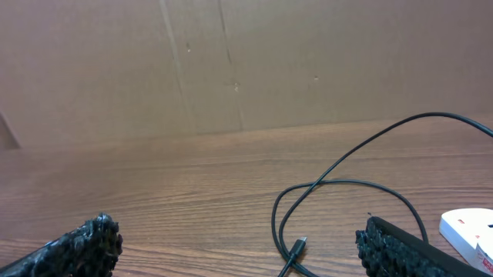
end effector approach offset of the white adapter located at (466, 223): 13.3 cm
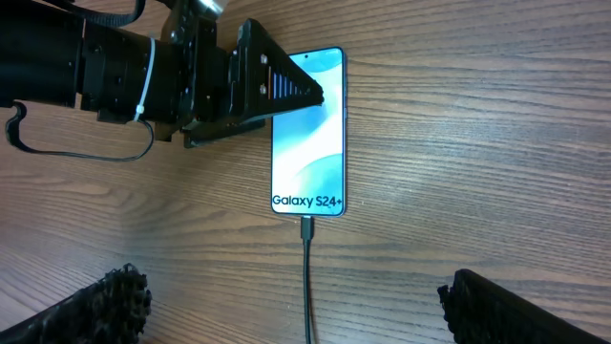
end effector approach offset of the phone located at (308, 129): 21.6 cm
